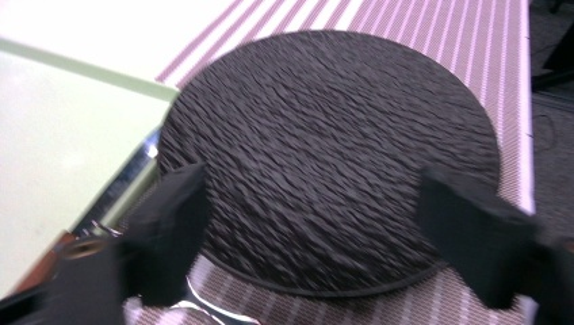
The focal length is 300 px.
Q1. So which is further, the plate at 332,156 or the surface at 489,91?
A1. the surface at 489,91

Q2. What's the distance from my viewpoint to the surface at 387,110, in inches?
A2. 8.1 in

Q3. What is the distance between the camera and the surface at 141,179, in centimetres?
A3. 18.6 cm

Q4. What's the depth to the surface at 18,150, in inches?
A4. 8.5 in

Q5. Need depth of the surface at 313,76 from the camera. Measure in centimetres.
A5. 23.0 cm

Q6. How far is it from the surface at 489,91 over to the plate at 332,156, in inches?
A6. 5.8 in

